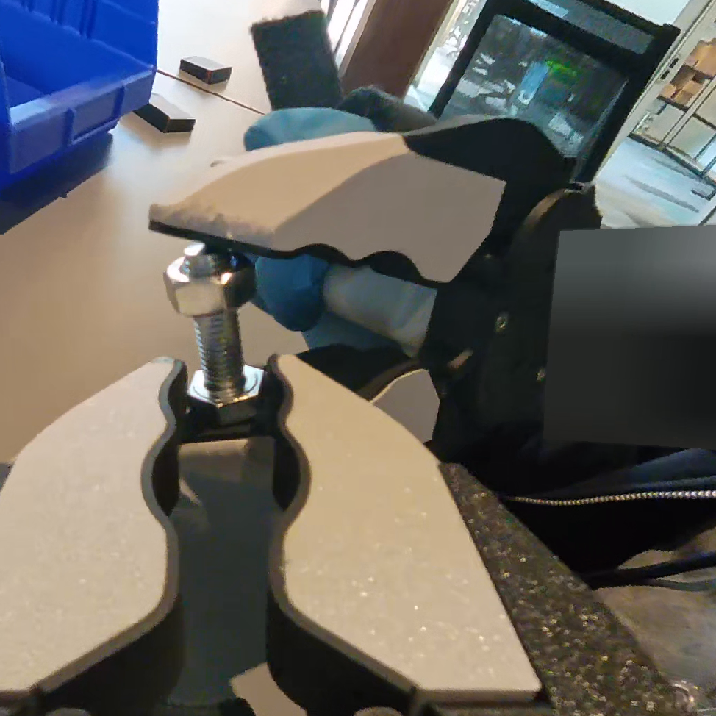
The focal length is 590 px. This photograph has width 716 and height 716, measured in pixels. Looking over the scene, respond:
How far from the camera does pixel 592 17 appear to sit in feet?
5.231

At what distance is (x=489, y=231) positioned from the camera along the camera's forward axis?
167mm

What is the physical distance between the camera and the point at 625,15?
5.264 ft

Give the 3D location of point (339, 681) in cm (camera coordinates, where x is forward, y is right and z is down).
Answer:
(6.5, -0.3, 3.7)

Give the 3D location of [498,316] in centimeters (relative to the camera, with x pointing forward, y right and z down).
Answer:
(18.2, 3.6, -0.9)

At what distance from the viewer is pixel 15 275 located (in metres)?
0.265

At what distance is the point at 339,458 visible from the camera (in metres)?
0.095

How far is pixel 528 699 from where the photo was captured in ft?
0.209

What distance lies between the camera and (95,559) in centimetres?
6.8

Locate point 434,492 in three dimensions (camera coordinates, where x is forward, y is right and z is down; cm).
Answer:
(9.1, 1.0, 2.1)

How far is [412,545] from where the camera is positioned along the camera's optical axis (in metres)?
0.081

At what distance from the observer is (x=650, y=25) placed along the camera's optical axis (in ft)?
5.300
